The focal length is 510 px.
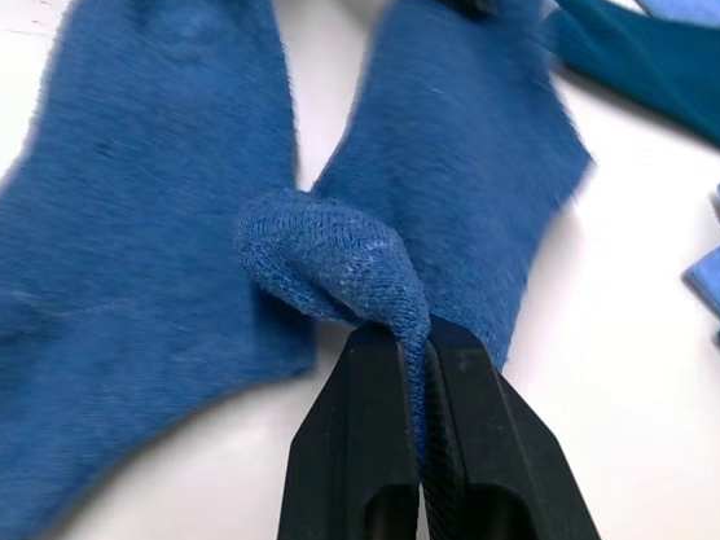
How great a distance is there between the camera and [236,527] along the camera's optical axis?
104mm

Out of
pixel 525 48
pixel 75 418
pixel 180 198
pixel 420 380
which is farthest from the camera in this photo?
pixel 525 48

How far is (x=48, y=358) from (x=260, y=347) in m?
0.045

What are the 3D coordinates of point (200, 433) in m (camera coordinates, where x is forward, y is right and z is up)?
(0.110, -0.035, -0.036)

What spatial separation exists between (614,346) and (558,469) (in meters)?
0.104

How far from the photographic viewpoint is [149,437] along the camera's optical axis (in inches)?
4.17

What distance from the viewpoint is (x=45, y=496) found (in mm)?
94

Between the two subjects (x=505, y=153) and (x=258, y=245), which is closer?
(x=258, y=245)

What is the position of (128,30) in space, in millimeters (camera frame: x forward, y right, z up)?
(151, -69, 72)

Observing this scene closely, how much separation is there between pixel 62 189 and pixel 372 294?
3.39 inches

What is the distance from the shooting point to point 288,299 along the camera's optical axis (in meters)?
0.109

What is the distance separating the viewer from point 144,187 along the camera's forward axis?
0.130 m

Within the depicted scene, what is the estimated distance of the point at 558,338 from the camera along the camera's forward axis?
146 mm

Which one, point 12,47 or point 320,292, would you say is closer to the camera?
point 320,292

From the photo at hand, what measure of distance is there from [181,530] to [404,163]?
3.94 inches

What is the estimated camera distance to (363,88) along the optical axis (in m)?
0.157

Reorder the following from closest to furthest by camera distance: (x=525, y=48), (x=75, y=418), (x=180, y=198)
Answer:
(x=75, y=418), (x=180, y=198), (x=525, y=48)

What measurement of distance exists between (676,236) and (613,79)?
0.247ft

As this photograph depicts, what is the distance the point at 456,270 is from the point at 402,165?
0.033 meters

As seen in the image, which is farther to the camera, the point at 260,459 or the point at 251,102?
the point at 251,102

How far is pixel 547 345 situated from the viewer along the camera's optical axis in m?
0.144

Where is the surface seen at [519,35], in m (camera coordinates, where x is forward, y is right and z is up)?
(0.171, 0.054, 0.080)

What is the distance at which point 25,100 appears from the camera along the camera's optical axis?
140 mm
